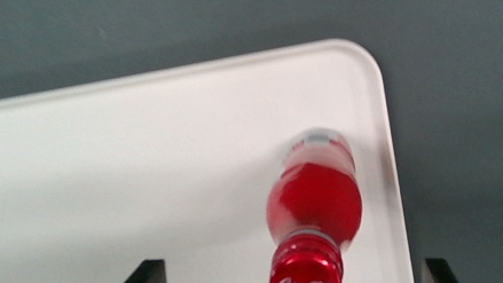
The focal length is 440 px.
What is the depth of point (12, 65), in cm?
32.7
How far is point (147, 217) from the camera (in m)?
0.344
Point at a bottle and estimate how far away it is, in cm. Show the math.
Pixel: (314, 204)
Endpoints: (268, 223), (359, 223)
Span in the image = 359 − 268 = 91 px
Physical span ≈ 4.9 cm
Depth = focal length × physical span / span in the image = 440 × 4.9 / 91 = 23.7 cm
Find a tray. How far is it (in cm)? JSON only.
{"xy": [77, 183], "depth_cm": 34.0}
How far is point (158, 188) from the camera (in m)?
0.341
